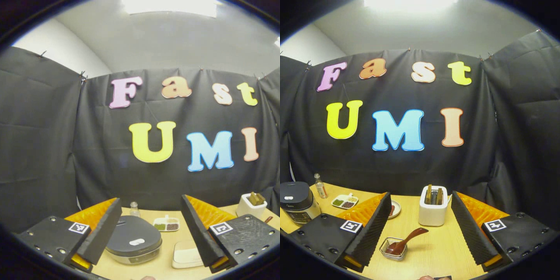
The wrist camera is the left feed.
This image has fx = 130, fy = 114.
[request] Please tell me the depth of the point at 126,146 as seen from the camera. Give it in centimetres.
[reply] 100.5
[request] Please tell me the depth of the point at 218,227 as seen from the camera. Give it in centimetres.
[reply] 5.5
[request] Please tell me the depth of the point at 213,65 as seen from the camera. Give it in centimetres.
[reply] 199.3
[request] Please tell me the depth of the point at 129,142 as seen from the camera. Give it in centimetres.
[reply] 100.2
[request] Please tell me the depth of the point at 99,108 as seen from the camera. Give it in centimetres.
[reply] 110.3
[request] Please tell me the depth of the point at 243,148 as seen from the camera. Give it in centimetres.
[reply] 77.1
